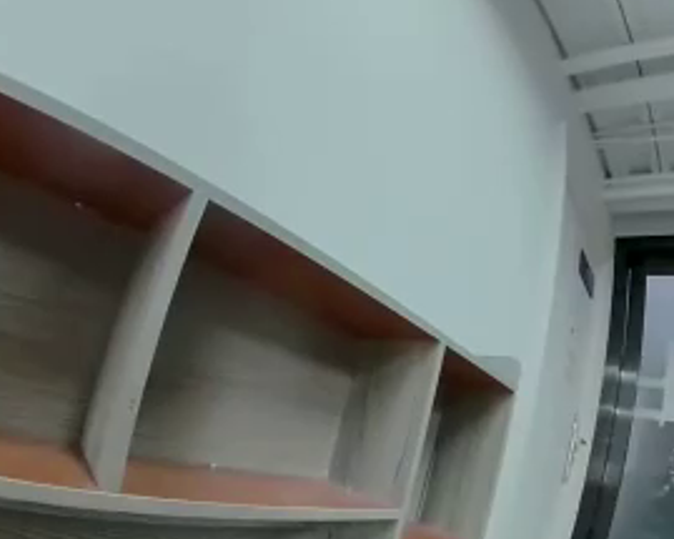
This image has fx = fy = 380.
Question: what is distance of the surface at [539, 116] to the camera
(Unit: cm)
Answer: 119.8

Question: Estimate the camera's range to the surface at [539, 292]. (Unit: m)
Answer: 1.054

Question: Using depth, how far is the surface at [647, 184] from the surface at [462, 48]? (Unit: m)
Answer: 1.762

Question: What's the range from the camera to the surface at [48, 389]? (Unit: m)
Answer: 0.282

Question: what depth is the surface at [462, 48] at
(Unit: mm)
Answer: 859

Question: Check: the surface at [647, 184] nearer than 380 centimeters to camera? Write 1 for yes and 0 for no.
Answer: 1

